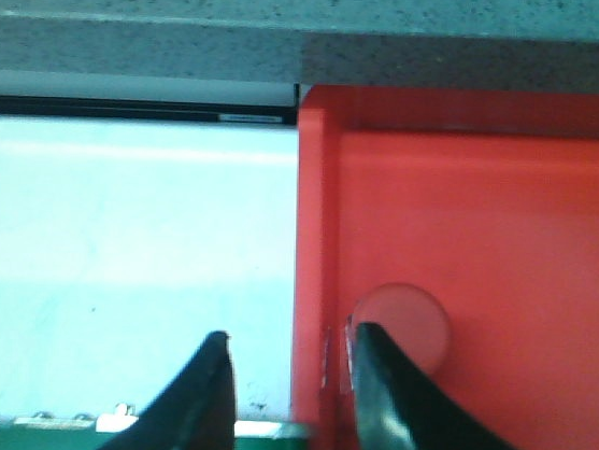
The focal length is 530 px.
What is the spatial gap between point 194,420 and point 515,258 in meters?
0.254

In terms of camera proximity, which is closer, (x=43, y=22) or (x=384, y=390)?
(x=384, y=390)

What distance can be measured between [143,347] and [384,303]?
0.449ft

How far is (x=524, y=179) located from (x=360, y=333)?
0.237m

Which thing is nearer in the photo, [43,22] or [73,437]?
[73,437]

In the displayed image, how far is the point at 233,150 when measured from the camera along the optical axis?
0.318m

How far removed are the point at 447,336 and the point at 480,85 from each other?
0.130m

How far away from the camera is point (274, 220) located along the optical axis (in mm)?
302

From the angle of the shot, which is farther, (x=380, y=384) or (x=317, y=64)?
(x=317, y=64)

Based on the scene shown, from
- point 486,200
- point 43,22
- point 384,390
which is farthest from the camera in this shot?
point 486,200

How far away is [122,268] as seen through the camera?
0.290 meters

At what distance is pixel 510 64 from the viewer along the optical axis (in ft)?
0.813

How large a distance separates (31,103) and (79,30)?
0.364 ft

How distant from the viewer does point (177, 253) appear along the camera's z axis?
29.4 centimetres

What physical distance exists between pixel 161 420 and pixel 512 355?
0.780 feet

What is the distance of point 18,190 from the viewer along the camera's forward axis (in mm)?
306

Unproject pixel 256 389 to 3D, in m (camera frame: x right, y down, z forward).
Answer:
(-0.022, 0.083, 0.267)

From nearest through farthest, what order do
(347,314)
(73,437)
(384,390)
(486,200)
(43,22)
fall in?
1. (384,390)
2. (73,437)
3. (43,22)
4. (347,314)
5. (486,200)

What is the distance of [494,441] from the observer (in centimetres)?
7.2

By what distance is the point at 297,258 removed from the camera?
259mm

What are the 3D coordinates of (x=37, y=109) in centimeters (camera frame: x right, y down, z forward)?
(-16.2, -7.1, 32.6)

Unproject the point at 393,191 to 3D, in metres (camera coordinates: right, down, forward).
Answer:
(0.054, -0.020, 0.308)

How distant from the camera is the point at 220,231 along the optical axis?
299 millimetres
